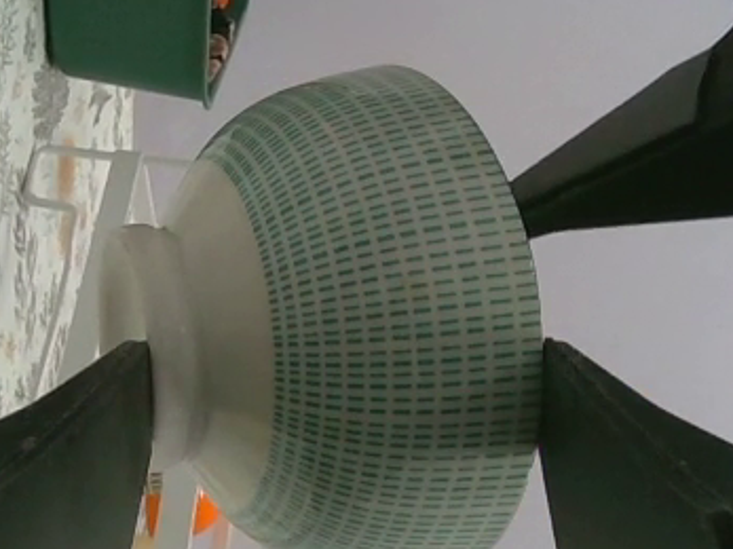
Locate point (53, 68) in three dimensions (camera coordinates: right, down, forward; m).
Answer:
(-0.167, -0.110, 0.436)

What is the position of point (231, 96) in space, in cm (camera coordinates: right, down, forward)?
(-11.2, -14.8, 68.3)

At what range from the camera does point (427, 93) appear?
157 millimetres

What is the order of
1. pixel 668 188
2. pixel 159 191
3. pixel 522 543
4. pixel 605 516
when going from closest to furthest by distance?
pixel 605 516 → pixel 668 188 → pixel 159 191 → pixel 522 543

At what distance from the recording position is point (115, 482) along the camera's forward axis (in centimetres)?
11.7

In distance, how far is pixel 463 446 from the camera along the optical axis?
13.8 cm

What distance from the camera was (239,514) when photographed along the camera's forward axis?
6.03 inches

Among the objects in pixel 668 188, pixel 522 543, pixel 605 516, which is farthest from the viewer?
pixel 522 543

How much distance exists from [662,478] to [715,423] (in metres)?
0.788

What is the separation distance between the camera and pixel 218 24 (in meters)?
0.501

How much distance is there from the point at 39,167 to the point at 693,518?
0.418 meters

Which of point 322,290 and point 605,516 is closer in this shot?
point 605,516

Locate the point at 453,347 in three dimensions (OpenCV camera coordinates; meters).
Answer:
(0.014, 0.012, 0.137)

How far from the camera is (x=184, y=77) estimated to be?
42.2 centimetres

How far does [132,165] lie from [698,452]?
0.369 m

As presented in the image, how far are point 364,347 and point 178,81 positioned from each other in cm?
32.2

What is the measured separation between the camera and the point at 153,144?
2.271 feet

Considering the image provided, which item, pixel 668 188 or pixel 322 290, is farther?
pixel 668 188

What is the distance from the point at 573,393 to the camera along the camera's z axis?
0.118 meters

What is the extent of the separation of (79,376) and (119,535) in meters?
0.023

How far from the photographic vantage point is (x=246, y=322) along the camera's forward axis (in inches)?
5.59

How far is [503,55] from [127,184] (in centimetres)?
37.9
